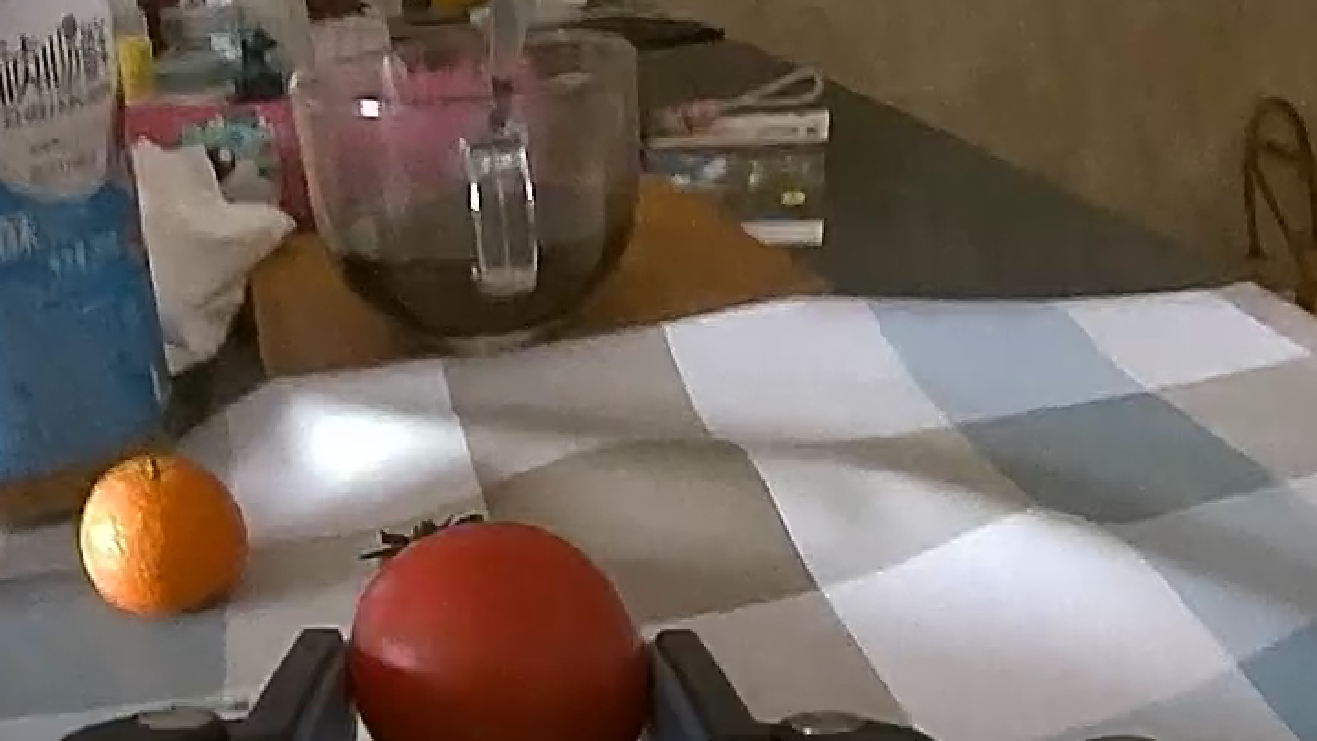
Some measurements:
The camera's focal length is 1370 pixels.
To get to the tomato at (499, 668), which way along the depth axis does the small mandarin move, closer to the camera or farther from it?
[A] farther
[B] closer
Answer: B
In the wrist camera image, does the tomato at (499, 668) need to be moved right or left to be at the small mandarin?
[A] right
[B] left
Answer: B
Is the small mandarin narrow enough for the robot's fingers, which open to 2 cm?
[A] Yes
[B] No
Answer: B
